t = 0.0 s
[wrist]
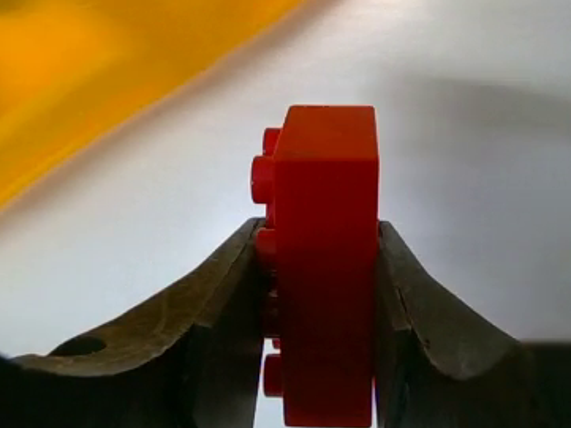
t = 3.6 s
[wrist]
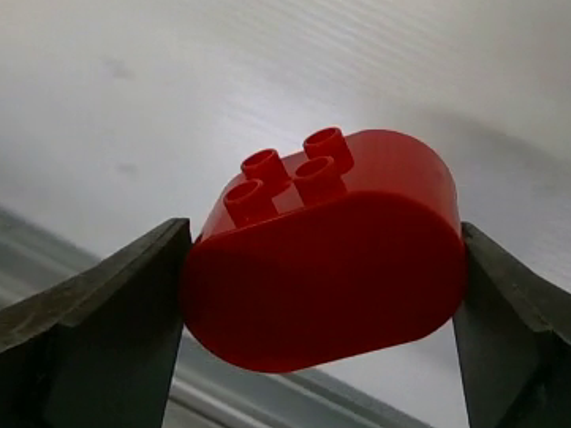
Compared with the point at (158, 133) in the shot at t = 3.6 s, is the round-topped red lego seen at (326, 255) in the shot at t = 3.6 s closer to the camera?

Yes

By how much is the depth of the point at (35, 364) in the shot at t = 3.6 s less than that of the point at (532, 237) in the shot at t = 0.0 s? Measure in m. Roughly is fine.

0.13 metres

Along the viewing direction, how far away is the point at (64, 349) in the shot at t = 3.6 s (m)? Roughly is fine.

0.09 metres

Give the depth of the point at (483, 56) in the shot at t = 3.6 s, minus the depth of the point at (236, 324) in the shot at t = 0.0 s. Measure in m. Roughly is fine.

0.09 metres

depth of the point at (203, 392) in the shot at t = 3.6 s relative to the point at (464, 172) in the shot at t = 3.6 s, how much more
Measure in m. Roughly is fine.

0.09 metres

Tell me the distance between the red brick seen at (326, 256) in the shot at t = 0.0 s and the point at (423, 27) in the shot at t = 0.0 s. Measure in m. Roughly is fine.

0.11 metres

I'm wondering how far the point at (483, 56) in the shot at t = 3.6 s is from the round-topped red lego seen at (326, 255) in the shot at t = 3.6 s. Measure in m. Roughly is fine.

0.11 metres

